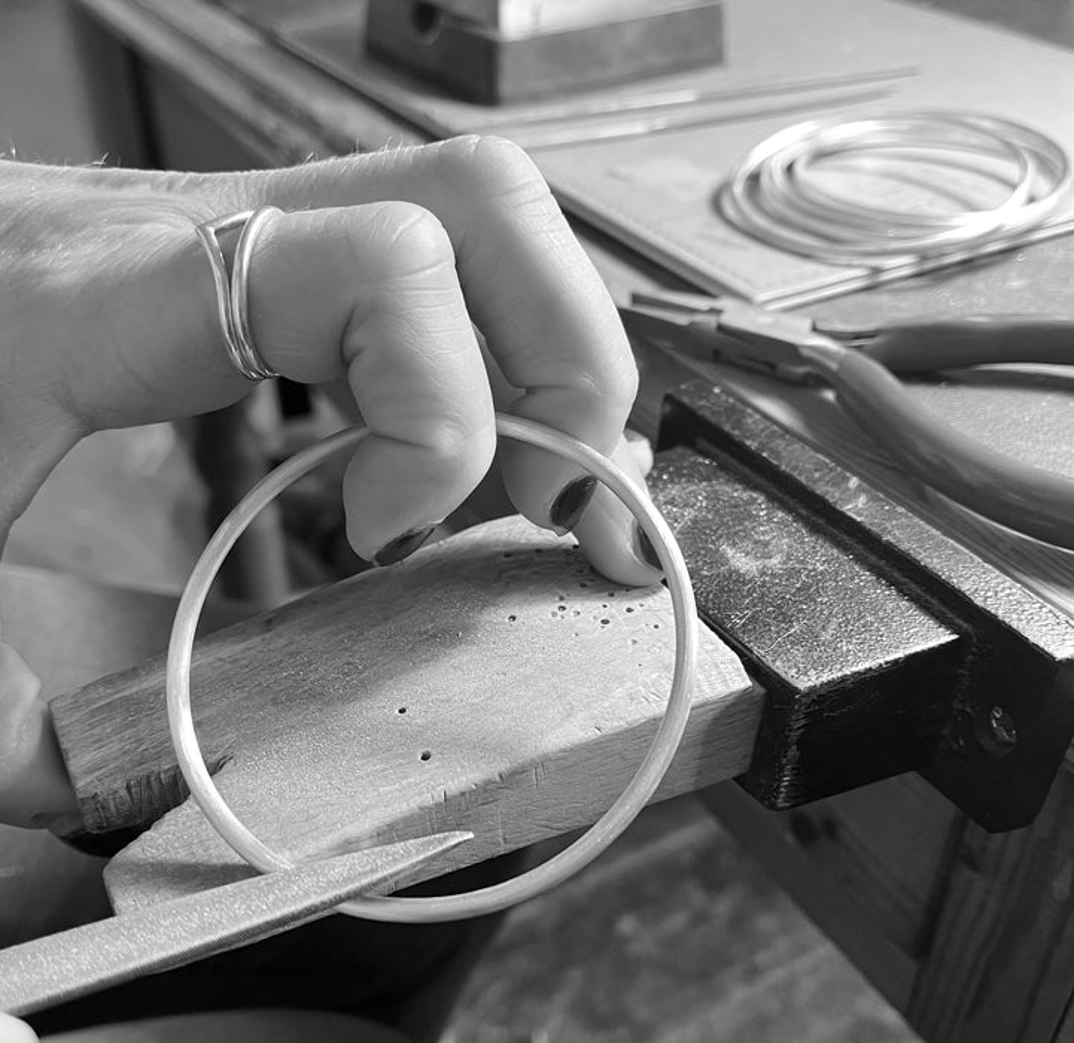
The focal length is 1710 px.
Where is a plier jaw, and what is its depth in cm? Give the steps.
Location: (724, 333)
Edge pixels: (621, 307), (814, 368)
Span in the image = sqrt((814 - 621)^2 + (368 - 307)^2) = 202 px
Physical span: about 3.6 cm
Depth = focal length * physical span / span in the image = 1710 * 3.6 / 202 = 30.5 cm
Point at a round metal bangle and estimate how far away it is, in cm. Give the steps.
Location: (534, 875)
Edge pixels: (167, 709), (694, 665)
Span in the image = sqrt((694 - 167)^2 + (709 - 665)^2) = 529 px
Physical span: about 6.8 cm
Depth = focal length * physical span / span in the image = 1710 * 6.8 / 529 = 22.0 cm
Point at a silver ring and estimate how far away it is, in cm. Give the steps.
Location: (237, 286)
Edge pixels: (230, 215), (248, 379)
Span in the image = sqrt((248 - 230)^2 + (379 - 215)^2) = 165 px
Physical span: about 2.2 cm
Depth = focal length * physical span / span in the image = 1710 * 2.2 / 165 = 22.8 cm
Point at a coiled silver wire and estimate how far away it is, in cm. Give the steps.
Location: (878, 225)
Edge pixels: (720, 201), (1068, 172)
Span in the image = sqrt((1068 - 720)^2 + (201 - 172)^2) = 349 px
Physical span: about 7.5 cm
Depth = focal length * physical span / span in the image = 1710 * 7.5 / 349 = 36.7 cm
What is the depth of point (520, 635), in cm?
24.0
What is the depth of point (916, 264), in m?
0.337
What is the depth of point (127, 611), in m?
0.370
